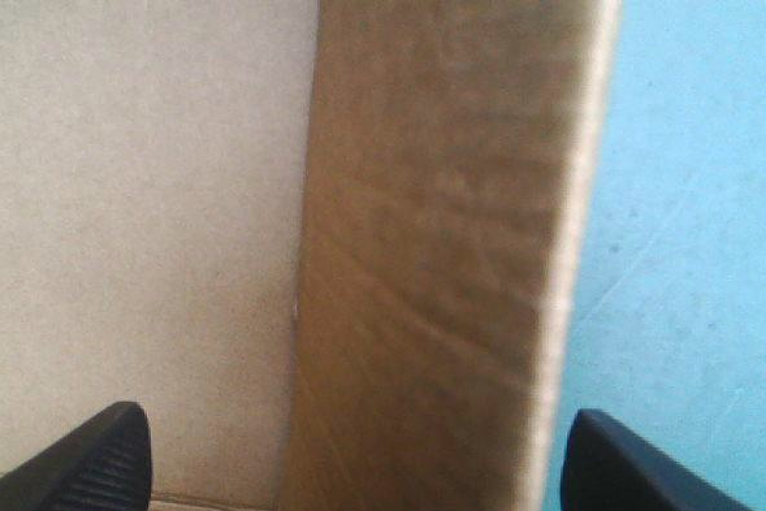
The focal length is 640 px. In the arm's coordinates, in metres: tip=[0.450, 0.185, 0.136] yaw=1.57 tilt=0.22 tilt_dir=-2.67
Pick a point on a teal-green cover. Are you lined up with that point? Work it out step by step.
Teal-green cover: at (691, 194)
Where the gripper would land: (373, 374)
Error right in the image ≈ 0.076 m
Error up in the image ≈ 0.049 m
Image right, in the arm's axes = (cos(yaw), sin(yaw)) = (cos(1.57), sin(1.57)) = (0.001, 1.000)
Image up, in the arm's axes = (-sin(yaw), cos(yaw)) = (-1.000, 0.001)
Move = error right * image right + error up * image up = 0.076 * (0.001, 1.000) + 0.049 * (-1.000, 0.001) = (-0.049, 0.076) m
Target = tip + move = (0.450, 0.185) + (-0.049, 0.076) = (0.401, 0.261) m
Length of the move = sqrt((-0.049)^2 + 0.076^2) = 0.090 m
Lined up (within 0.02 m)? 0.090 >= 0.02, so no
